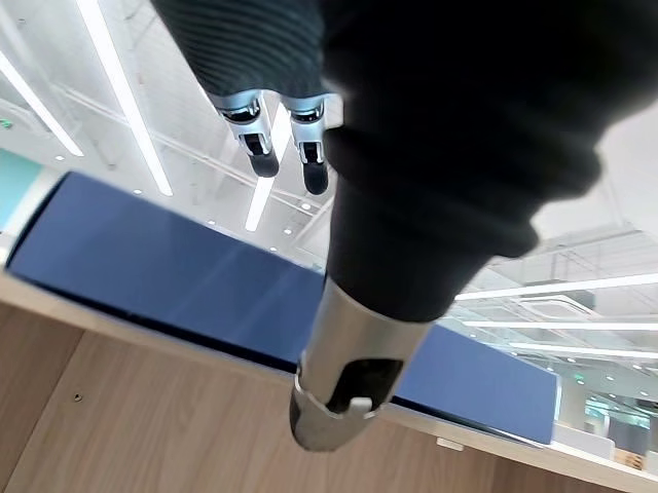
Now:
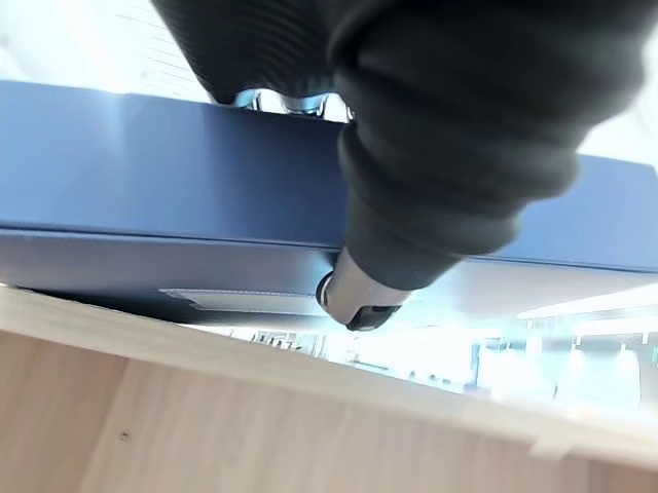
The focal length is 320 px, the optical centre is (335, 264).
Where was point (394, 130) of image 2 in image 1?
on the gripper
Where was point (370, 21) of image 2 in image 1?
on the gripper
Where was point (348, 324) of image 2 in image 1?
on the gripper
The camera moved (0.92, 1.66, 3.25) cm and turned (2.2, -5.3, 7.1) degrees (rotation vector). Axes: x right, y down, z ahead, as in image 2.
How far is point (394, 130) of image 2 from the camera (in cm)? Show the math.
Match in image 1: it moves with the camera, so can't triangulate
Estimated depth ~ 5.6 cm
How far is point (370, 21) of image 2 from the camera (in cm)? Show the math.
Match in image 1: it moves with the camera, so can't triangulate
Estimated depth ~ 4.8 cm
